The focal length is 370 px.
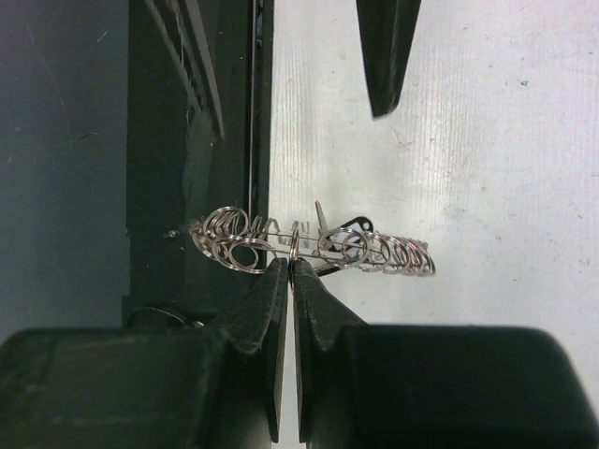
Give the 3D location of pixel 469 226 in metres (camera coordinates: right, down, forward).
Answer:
(0.149, 0.003, 0.319)

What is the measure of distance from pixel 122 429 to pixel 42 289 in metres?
0.484

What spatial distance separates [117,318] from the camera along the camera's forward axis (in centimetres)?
39.9

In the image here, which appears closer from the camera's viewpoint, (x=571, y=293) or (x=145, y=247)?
(x=571, y=293)

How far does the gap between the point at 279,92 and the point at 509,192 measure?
8.89 inches

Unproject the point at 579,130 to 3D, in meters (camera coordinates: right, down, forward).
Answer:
(0.231, -0.076, 0.299)

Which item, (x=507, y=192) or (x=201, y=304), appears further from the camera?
(x=201, y=304)

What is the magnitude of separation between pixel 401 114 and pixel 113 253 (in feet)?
1.071

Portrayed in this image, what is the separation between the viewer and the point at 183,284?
38.0 centimetres

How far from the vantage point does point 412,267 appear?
32.8 centimetres

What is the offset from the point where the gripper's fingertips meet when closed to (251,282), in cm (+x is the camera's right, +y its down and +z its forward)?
(-4.3, 4.0, 21.6)

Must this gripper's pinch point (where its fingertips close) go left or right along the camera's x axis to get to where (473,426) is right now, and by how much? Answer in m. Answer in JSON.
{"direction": "right", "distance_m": 0.017}

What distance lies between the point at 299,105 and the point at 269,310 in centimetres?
28.9

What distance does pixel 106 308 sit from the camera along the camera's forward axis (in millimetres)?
402

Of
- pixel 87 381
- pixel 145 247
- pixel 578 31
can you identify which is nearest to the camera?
pixel 87 381

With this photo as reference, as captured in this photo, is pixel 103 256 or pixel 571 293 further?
pixel 103 256

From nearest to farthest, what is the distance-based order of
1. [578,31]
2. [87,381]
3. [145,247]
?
[87,381] < [578,31] < [145,247]

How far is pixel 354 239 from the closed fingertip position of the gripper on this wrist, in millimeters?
197

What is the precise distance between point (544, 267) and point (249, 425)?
32.7 cm

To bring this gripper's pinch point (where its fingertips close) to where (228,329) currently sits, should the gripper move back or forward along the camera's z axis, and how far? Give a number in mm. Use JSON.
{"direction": "back", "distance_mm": 71}

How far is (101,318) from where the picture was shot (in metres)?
0.403

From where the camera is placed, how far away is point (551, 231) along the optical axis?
1.001 ft

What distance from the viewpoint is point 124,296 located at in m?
0.396

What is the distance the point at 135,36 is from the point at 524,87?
0.380 metres

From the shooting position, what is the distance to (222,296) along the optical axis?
0.371 metres

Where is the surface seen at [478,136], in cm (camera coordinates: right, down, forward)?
(15.6, -7.5, 31.5)

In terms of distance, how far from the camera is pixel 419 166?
1.072 ft
